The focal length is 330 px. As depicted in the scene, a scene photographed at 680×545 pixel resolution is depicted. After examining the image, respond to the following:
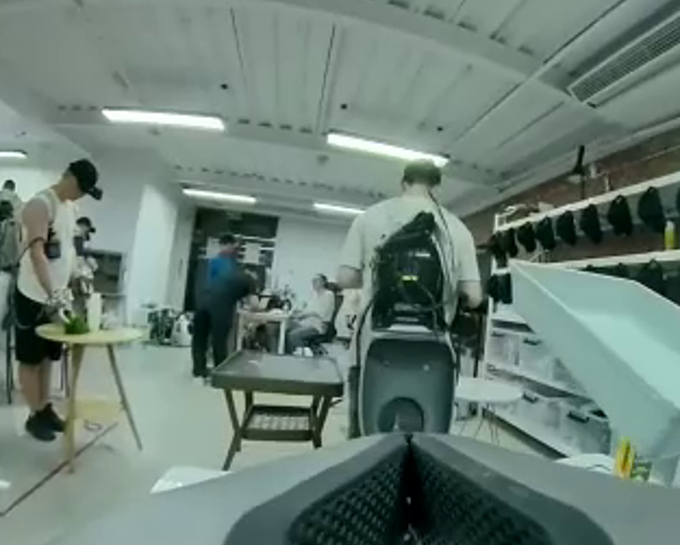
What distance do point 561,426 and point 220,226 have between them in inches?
203.26

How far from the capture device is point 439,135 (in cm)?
350.5

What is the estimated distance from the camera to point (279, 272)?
524.2 centimetres

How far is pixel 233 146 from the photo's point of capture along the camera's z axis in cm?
437.5

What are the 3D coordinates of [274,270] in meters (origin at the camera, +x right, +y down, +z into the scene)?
(-1.028, -0.035, 5.241)

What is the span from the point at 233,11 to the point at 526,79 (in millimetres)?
2198

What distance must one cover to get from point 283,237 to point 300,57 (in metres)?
3.048

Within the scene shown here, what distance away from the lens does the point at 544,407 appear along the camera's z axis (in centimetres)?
204.0

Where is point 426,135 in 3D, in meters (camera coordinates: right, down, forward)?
(0.966, -1.602, 3.559)

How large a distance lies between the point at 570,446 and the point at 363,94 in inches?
135.88

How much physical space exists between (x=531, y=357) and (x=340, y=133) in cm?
264.1

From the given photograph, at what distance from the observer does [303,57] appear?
2529 millimetres

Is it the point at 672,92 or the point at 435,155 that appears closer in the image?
the point at 672,92

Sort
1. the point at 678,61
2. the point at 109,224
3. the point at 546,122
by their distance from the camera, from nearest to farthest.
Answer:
1. the point at 678,61
2. the point at 546,122
3. the point at 109,224

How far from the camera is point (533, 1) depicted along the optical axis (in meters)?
1.470

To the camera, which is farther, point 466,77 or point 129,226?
point 129,226

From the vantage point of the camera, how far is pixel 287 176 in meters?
5.230

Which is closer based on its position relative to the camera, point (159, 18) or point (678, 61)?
point (678, 61)

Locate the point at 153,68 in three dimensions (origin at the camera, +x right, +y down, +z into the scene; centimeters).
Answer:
(-184.1, -190.9, 275.0)

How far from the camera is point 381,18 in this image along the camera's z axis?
1796mm

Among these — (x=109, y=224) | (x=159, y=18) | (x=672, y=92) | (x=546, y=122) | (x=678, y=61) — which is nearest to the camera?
(x=678, y=61)

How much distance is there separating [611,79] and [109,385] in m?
5.037

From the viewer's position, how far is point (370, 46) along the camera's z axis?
2.290m
